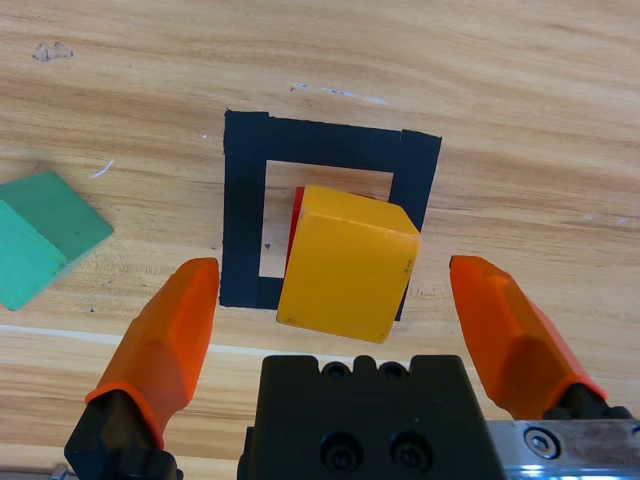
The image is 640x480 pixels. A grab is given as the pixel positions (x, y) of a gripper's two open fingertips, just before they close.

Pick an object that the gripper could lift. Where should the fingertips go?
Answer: [[239, 226], [436, 267]]

